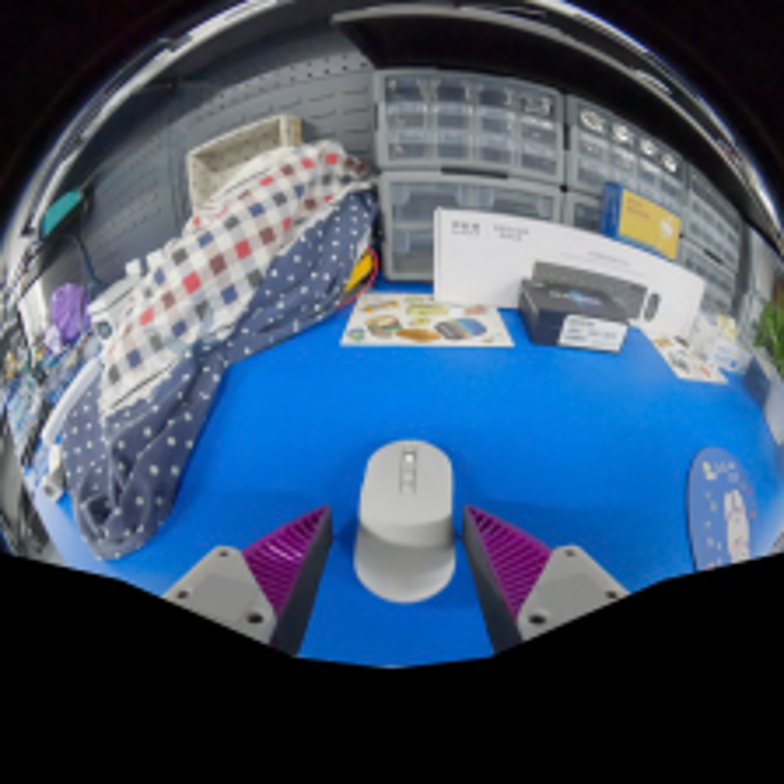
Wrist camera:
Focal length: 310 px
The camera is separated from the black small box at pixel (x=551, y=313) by 13 inches.
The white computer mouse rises 1 inch from the table.
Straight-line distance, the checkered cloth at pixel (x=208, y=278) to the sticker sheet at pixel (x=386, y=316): 9 inches.
